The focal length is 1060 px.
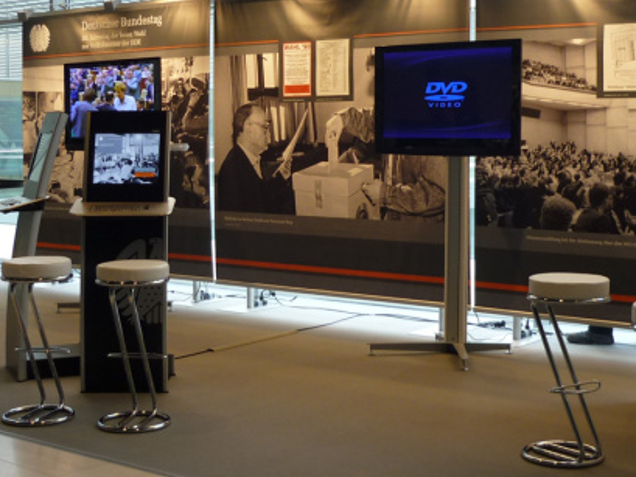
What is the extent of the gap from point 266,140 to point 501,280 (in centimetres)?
214

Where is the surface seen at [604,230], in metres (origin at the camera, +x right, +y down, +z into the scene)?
(1.75, -0.05, 6.45)

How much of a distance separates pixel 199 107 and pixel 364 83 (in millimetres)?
1547

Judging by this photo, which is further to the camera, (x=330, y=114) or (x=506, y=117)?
(x=330, y=114)

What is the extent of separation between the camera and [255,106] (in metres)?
7.94

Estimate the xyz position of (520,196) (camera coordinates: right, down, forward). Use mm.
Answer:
(1294, -270, 6756)

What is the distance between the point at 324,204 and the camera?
7.61 meters

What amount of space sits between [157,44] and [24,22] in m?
1.77

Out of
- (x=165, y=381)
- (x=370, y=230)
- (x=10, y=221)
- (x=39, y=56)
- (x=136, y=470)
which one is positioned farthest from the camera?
(x=10, y=221)

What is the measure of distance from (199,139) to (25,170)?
7.36ft

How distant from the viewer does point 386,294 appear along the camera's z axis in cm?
738

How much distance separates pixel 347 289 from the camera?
758 cm

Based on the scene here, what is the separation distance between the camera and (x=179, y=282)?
9.38 metres

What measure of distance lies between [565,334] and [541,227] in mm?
896

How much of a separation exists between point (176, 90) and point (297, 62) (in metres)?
1.22

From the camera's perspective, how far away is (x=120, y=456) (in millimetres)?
4663

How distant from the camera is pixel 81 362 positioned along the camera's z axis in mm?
5893

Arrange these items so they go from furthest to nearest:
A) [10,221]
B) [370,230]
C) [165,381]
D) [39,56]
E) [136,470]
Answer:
[10,221] → [39,56] → [370,230] → [165,381] → [136,470]

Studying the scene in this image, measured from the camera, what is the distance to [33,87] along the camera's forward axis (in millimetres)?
9575

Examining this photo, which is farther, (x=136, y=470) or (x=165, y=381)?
(x=165, y=381)

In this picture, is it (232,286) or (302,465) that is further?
(232,286)

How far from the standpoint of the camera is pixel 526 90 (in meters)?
6.75

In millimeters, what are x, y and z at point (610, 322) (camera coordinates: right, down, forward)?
(1770, 506, 6433)
